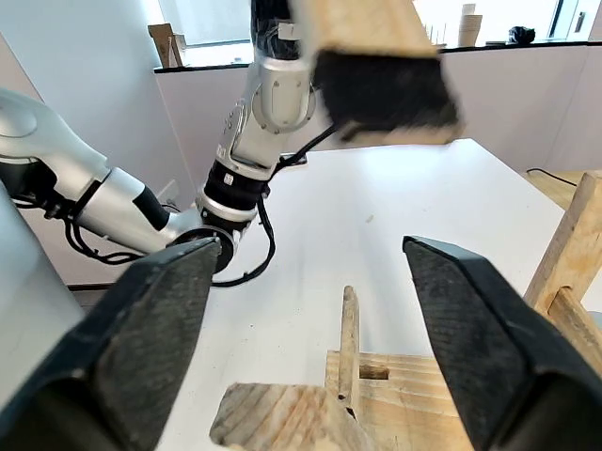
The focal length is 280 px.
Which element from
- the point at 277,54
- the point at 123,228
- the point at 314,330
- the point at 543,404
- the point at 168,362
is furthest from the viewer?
the point at 314,330

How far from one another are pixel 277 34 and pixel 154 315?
8.92 inches

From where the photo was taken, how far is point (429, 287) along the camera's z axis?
0.085 m

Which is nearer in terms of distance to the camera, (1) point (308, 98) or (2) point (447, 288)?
(2) point (447, 288)

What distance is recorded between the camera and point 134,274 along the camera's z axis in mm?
68

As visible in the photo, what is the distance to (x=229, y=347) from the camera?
39.6 centimetres

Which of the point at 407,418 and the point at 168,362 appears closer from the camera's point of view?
the point at 168,362

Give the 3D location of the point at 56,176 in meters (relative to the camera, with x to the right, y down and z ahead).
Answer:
(-0.237, -0.056, 0.269)

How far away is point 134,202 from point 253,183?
127 millimetres

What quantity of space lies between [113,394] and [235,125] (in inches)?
10.46

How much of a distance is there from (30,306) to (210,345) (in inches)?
9.04

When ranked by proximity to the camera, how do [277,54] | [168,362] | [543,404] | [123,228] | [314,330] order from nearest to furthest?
[543,404]
[168,362]
[277,54]
[123,228]
[314,330]

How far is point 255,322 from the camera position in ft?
1.396

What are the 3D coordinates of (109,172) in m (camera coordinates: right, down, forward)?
(-0.207, -0.066, 0.299)

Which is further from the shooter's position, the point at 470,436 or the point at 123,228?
the point at 123,228

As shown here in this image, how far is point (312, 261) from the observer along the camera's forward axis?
53.1 cm

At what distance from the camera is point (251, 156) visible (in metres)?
0.295

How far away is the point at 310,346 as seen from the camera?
38.5 centimetres

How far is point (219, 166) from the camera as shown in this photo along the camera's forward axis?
30.6 centimetres

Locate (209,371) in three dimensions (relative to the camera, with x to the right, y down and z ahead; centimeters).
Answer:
(-12.6, 17.6, 36.9)

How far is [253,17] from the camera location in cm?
21.6

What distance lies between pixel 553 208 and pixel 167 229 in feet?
2.447

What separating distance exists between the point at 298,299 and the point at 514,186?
2.026ft
